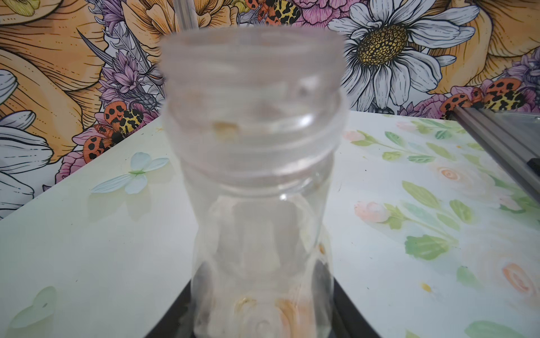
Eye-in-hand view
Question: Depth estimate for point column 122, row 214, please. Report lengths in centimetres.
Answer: Roughly 27.0 cm.

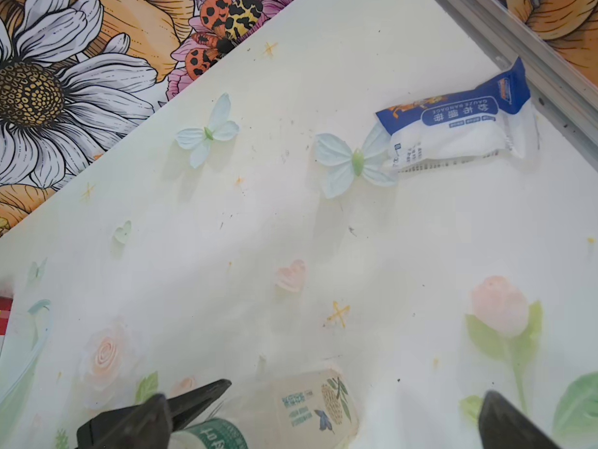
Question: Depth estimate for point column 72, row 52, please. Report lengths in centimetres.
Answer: Roughly 46.3 cm.

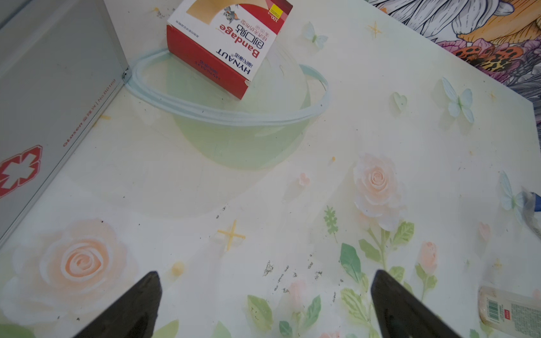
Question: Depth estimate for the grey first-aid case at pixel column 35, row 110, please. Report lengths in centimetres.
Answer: Roughly 14.4 cm.

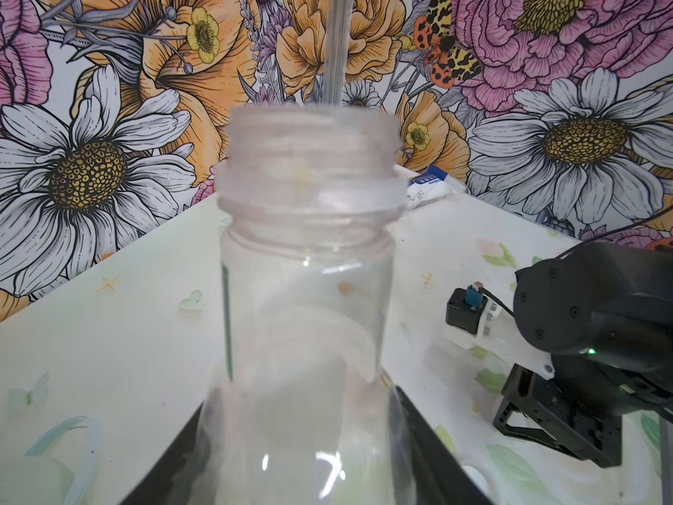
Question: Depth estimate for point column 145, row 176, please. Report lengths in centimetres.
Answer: Roughly 42.6 cm.

